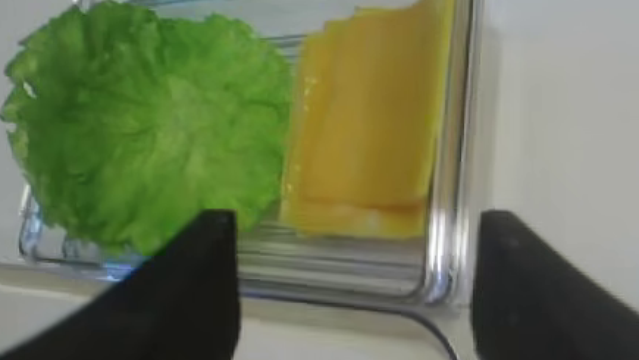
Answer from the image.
Turning the picture a quarter turn counterclockwise, is the lettuce near column 141, row 122 then below or above the cheese near column 369, row 122?
1. above 2. below
Answer: 2
Suppose the lettuce near column 141, row 122 is pushed on its left side, camera view. Does it slide toward the cheese near column 369, row 122?
1. yes 2. no
Answer: 1
